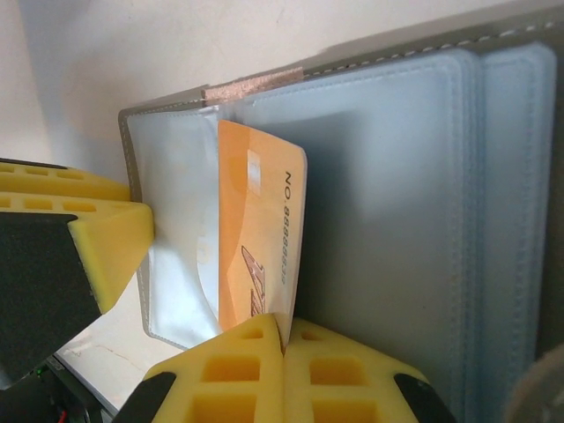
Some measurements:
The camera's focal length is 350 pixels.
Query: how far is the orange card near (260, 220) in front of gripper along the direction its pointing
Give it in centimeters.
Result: Around 0.7 centimeters to go.
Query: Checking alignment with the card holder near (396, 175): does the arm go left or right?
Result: Looks like right.
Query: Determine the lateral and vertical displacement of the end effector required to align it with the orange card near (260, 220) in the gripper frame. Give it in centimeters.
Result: Move 0.6 centimeters left and 3.2 centimeters up.
